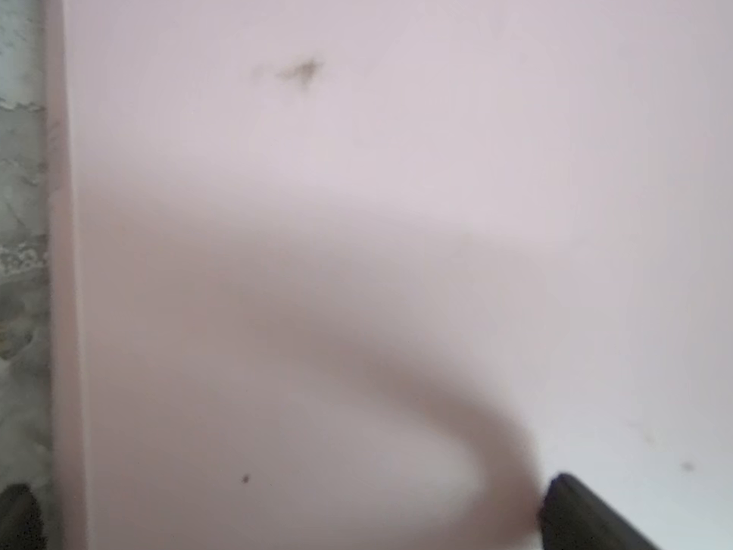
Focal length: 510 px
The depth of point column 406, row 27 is 9.9 cm.
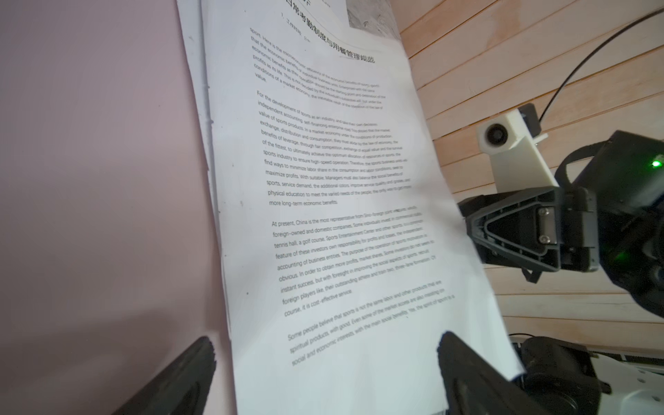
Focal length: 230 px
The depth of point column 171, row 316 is 10.1 cm.
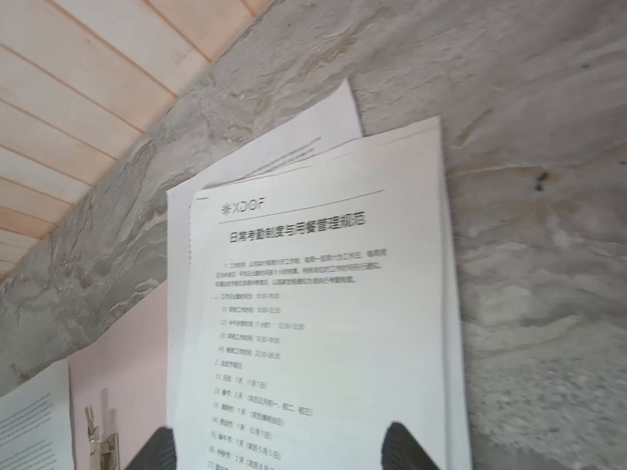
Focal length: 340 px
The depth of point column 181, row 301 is 29.4 cm.
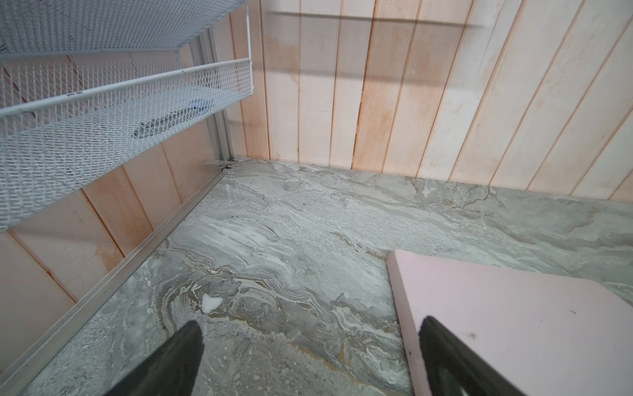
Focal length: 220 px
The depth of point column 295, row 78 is 41.8 cm.
